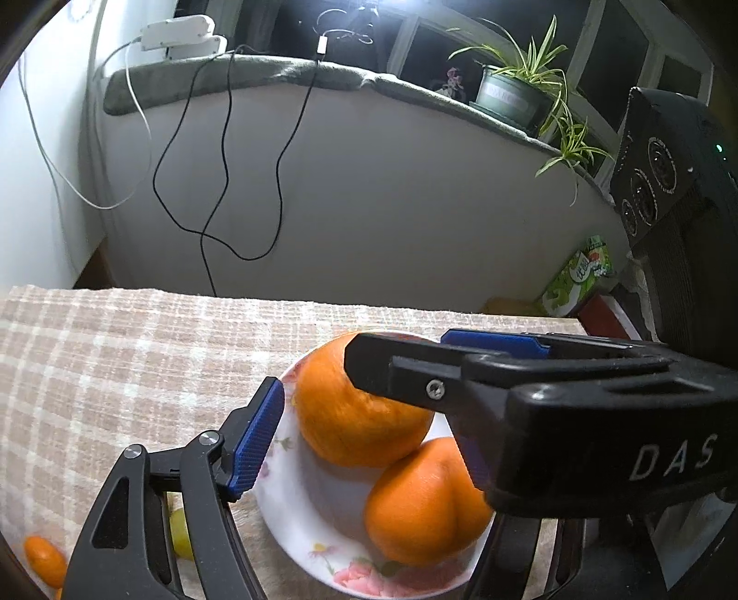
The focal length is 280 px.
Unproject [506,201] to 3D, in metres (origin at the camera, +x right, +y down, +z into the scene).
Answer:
(0.303, -0.224, 0.519)

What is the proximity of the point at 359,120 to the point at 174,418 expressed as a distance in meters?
0.43

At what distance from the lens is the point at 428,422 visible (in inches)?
5.36

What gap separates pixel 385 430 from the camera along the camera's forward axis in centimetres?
12.3

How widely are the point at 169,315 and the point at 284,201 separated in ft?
1.02

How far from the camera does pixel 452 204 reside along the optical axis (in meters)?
0.51

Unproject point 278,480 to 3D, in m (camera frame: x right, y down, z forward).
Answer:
(-0.045, 0.091, 0.125)

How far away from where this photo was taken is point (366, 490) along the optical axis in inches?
5.89

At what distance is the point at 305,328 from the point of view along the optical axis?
229mm

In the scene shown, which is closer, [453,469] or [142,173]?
[453,469]

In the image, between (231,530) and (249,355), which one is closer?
(231,530)

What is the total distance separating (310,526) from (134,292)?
0.774 ft

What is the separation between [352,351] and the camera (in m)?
0.09

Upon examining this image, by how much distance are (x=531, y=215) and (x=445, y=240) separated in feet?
0.75

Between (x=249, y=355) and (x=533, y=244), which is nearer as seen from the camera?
(x=249, y=355)

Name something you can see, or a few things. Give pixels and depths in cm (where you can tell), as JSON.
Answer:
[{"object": "potted plant", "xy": [512, 93], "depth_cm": 38.1}, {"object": "small orange fruit", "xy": [44, 559]}, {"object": "yellow-green fruit", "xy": [182, 536]}, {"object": "cloth", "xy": [116, 360]}, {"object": "plate", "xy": [309, 503], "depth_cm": 12.7}, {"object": "green box", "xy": [577, 277], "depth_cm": 67.5}]

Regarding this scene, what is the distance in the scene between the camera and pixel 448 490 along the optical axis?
107 mm

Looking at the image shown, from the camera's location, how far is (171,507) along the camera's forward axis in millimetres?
109
